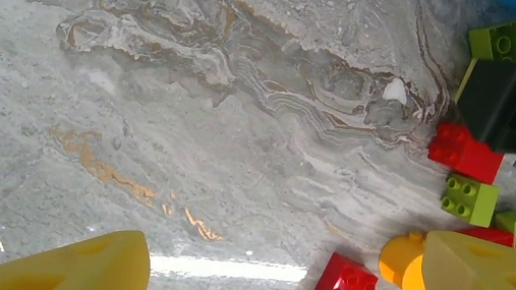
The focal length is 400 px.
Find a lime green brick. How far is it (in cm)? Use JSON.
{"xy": [468, 199], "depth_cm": 29.8}
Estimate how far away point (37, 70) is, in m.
0.222
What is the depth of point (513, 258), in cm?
7.4
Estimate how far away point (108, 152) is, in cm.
23.8
